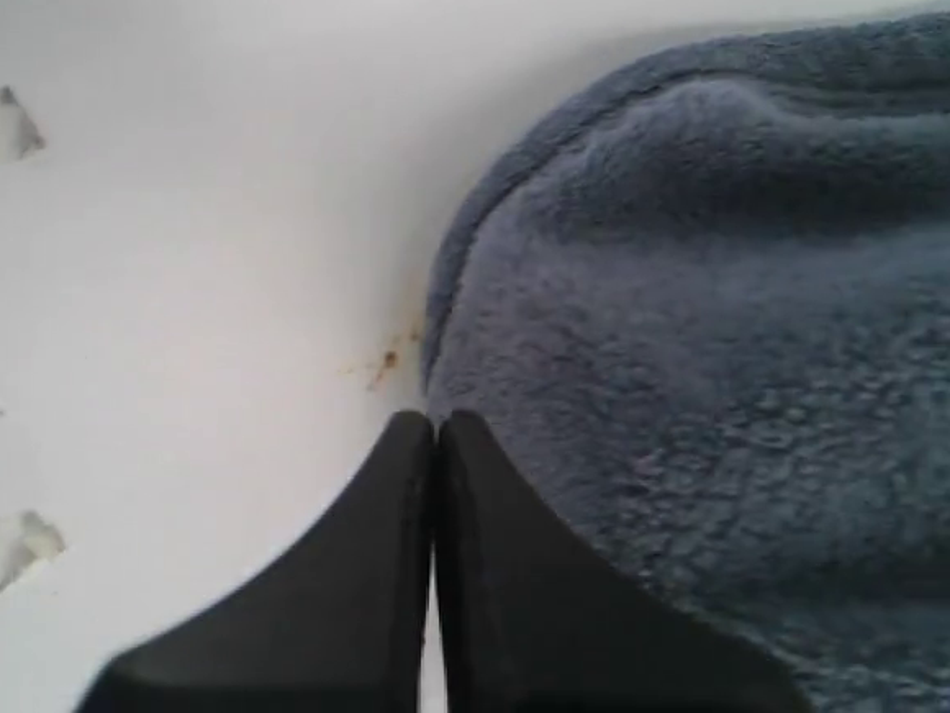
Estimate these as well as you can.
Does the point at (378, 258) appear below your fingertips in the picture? no
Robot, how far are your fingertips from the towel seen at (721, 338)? 2in
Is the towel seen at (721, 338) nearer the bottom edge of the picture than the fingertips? no
